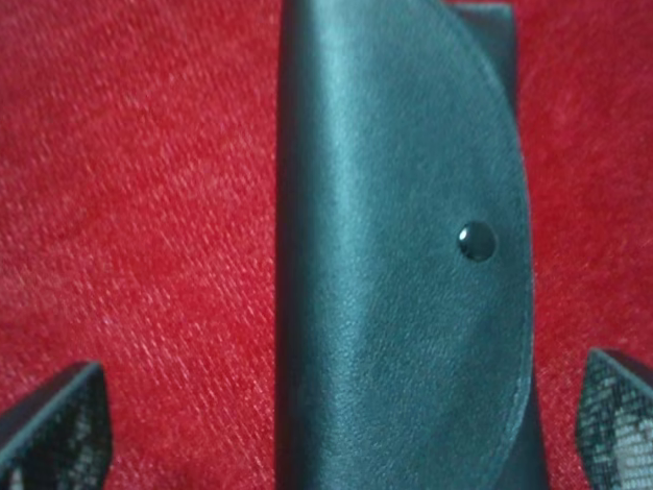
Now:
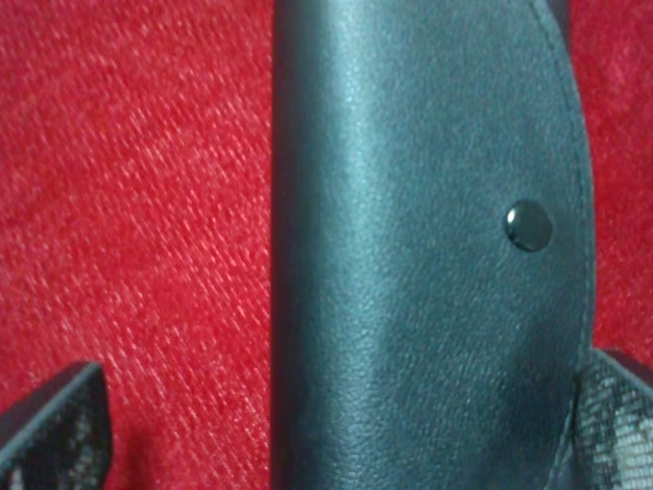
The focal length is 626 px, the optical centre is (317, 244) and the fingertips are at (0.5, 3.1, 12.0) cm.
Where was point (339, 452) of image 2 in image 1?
[328, 414]
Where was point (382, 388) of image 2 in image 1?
[361, 365]
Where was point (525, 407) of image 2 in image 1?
[476, 382]
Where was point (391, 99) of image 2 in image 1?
[370, 143]
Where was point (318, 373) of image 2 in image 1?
[312, 355]
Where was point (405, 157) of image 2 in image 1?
[380, 188]
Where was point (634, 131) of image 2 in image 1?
[576, 163]
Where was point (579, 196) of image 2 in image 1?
[519, 218]
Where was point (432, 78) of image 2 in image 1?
[402, 127]
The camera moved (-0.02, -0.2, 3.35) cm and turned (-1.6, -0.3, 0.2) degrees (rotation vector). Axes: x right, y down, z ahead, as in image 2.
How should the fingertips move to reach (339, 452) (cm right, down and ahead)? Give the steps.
In image 1: (328, 414)
Lens distortion: small
Without the rotation = (328, 414) rotated by (1.6, 0.3, -0.2) degrees = (332, 395)
Shift in y = 395 - 452 = -57 px
Pixels from centre = 395 - 244 = 151 px
Depth = (focal length × move down - pixels from centre × move ahead) / shift = (626 × (-0.2) - 151 × 3.35) / (-57) = (-125.2 - 505.85) / (-57) = -631.05 / (-57) = 11.1 cm
Right of the camera = (x - centre x) × depth / focal length = (339 - 317) × 11.1 / 626 = 0.4 cm
Down from the camera = (y - centre y) × depth / focal length = (452 - 244) × 11.1 / 626 = 3.7 cm
Offset = (right, down, depth) - fingertips = (0.4, 3.7, 11.1) - (0.5, 3.1, 12.0) = (-0.1, 0.6, -0.9) cm
Would the fingertips close on that exact spot? yes
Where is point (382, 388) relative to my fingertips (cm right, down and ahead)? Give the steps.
In image 1: (361, 365)
Lens distortion: small
Without the rotation = (361, 365) rotated by (1.6, 0.3, -0.2) degrees = (364, 347)
Shift in y = 347 - 388 = -41 px
Pixels from centre = 347 - 244 = 103 px
Depth = (focal length × move down - pixels from centre × move ahead) / shift = (626 × (-0.2) - 103 × 3.35) / (-41) = (-125.2 - 345.05) / (-41) = -470.25 / (-41) = 11.5 cm
Right of the camera = (x - centre x) × depth / focal length = (382 - 317) × 11.5 / 626 = 1.2 cm
Down from the camera = (y - centre y) × depth / focal length = (388 - 244) × 11.5 / 626 = 2.6 cm
Offset = (right, down, depth) - fingertips = (1.2, 2.6, 11.5) - (0.5, 3.1, 12.0) = (0.7, -0.5, -0.5) cm
Would the fingertips close on that exact spot? yes
